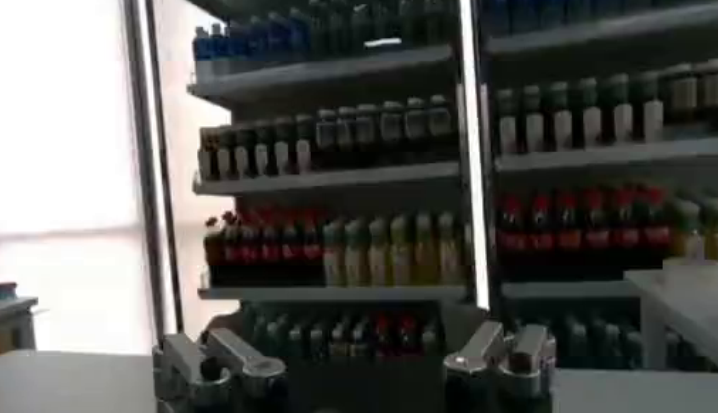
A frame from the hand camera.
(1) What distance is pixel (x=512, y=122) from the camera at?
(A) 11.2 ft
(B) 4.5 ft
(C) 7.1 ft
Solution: B
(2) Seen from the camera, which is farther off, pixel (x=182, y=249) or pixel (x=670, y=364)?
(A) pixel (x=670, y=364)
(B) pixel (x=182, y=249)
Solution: B
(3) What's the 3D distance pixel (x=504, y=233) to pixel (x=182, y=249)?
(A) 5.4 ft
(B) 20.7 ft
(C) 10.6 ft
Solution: A
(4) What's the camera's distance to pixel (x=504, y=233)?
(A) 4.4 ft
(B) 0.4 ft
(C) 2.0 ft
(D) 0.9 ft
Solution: A
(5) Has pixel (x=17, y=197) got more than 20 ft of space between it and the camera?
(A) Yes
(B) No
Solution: B
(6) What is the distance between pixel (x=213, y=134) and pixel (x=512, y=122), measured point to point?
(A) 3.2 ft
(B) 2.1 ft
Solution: A
